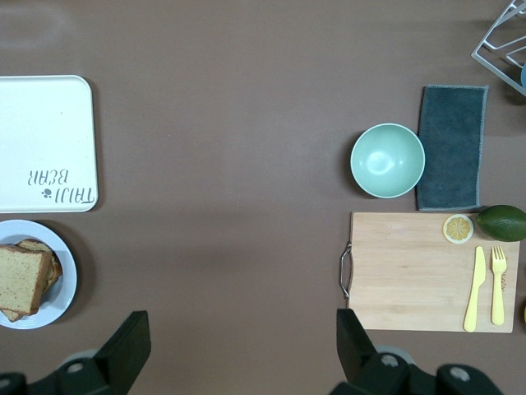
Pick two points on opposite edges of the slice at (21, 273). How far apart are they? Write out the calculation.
Real size ≈ 11.1 cm
Endpoints: (15, 311), (26, 250)
Size in the image = √((26 - 15)² + (311 - 250)²) = 62 px
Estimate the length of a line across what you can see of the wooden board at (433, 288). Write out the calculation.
Real size ≈ 23.6 cm
Endpoints: (432, 330), (435, 213)
Size in the image = √((435 - 432)² + (330 - 213)²) = 117 px
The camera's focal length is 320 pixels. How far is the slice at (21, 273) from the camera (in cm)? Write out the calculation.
Distance = focal length · real size / size in the image = 320 · 11.1 / 62 = 57.3 cm
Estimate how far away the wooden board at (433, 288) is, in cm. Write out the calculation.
Distance = focal length · real size / size in the image = 320 · 23.6 / 117 = 64.5 cm
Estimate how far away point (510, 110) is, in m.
0.60
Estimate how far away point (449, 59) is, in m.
0.60
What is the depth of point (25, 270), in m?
0.58
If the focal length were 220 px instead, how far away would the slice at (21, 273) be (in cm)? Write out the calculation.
Distance = focal length · real size / size in the image = 220 · 11.1 / 62 = 39.4 cm
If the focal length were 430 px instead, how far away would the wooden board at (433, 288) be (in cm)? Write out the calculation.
Distance = focal length · real size / size in the image = 430 · 23.6 / 117 = 86.7 cm
